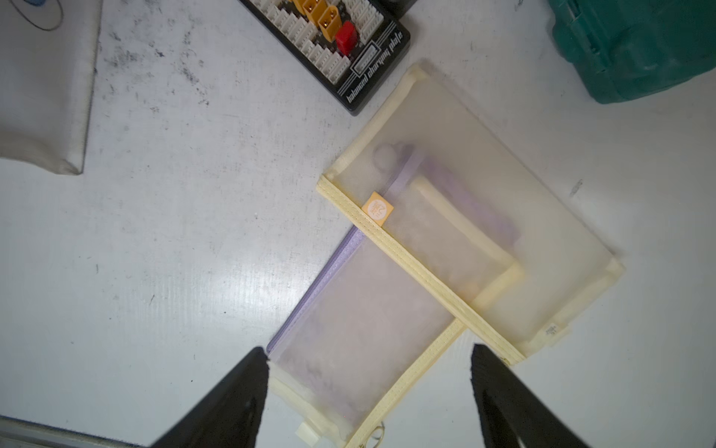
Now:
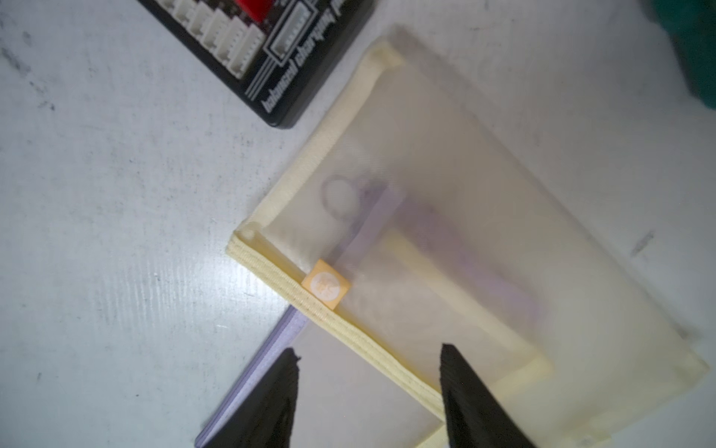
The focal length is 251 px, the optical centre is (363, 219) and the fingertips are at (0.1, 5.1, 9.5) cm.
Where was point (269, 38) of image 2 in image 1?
[353, 63]
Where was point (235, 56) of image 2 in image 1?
[333, 72]
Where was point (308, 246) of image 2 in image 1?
[364, 187]
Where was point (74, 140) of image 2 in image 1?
[217, 123]
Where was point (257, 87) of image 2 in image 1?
[345, 89]
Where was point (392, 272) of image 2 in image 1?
[418, 203]
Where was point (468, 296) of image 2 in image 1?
[467, 220]
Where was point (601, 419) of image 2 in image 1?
[561, 313]
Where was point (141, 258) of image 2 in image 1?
[247, 202]
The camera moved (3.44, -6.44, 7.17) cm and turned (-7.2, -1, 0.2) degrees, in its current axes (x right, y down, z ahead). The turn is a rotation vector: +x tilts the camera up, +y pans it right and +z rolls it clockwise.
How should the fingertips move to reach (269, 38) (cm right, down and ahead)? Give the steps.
Same point in image 1: (353, 63)
Lens distortion: small
With the camera's turn undone = (353, 63) rotated by (7.2, 1, -0.2) degrees = (356, 15)
Parallax in x = 356 − 269 = 87 px
Pixels from centre = 356 − 363 = -7 px
Depth = (focal length × move right − pixels from centre × move ahead) / parallax = (251 × 3.44 − (-7) × 7.17) / 87 = (863.44 − (-50.19)) / 87 = 913.63 / 87 = 10.5 cm
Right of the camera ≈ -4.0 cm
Down from the camera ≈ -7.1 cm
Offset = (right, down, depth) − fingertips = (-4.0, -7.1, 10.5) − (0.1, 5.1, 9.5) = (-4.1, -12.2, 1.0) cm
Between the fingers? no
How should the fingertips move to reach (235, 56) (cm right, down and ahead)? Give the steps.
Same point in image 1: (333, 72)
Lens distortion: small
With the camera's turn undone = (333, 72) rotated by (7.2, 1, -0.2) degrees = (334, 26)
Parallax in x = 334 − 235 = 99 px
Pixels from centre = 334 − 363 = -29 px
Depth = (focal length × move right − pixels from centre × move ahead) / parallax = (251 × 3.44 − (-29) × 7.17) / 99 = (863.44 − (-207.93)) / 99 = 1071.37 / 99 = 10.8 cm
Right of the camera ≈ -5.6 cm
Down from the camera ≈ -6.6 cm
Offset = (right, down, depth) − fingertips = (-5.6, -6.6, 10.8) − (0.1, 5.1, 9.5) = (-5.7, -11.7, 1.3) cm
Between the fingers? no
